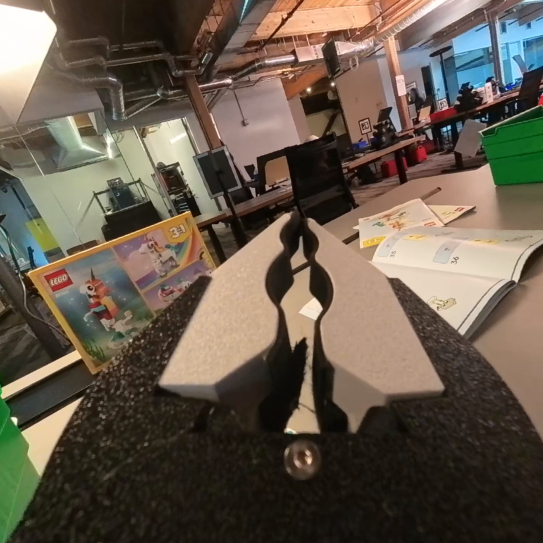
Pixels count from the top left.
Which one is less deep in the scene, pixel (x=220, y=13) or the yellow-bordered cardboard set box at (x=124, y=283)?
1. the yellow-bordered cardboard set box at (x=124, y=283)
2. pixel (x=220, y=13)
1
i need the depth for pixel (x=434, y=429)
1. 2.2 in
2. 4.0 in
1
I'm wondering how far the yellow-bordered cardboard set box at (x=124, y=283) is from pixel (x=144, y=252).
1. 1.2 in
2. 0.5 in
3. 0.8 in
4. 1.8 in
4
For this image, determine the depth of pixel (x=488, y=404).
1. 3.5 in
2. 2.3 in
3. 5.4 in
2
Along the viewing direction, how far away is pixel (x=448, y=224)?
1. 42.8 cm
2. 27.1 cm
1
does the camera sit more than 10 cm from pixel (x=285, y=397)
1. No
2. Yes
2
